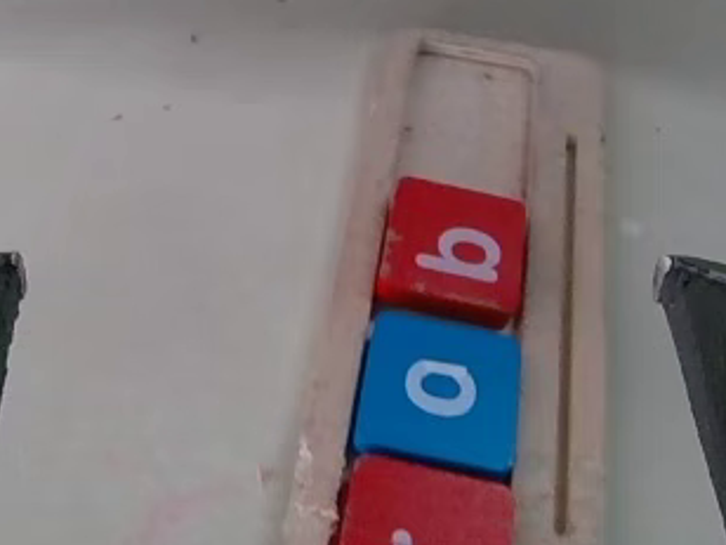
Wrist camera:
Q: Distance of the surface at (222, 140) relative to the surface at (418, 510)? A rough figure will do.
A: 103 mm
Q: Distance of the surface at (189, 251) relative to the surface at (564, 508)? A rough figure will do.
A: 94 mm
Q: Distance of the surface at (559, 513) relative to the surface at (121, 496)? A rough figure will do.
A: 83 mm
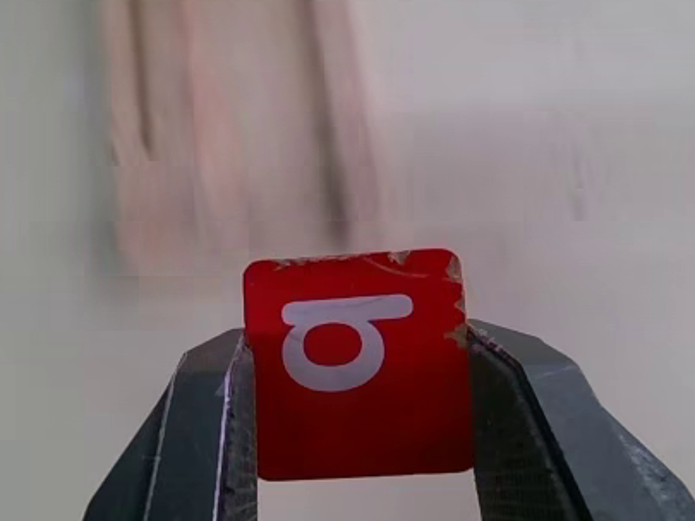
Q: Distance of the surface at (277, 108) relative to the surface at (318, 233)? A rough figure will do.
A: 32 mm
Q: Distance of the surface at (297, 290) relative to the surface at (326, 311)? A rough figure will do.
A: 5 mm
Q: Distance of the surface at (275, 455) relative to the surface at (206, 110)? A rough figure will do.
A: 92 mm
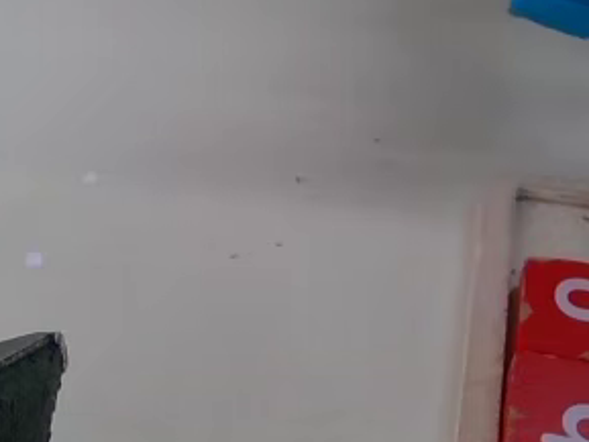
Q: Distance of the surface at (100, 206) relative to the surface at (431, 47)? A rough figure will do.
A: 129 mm
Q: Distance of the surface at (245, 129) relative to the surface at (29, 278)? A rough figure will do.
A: 82 mm
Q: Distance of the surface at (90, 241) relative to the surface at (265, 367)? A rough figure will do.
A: 63 mm
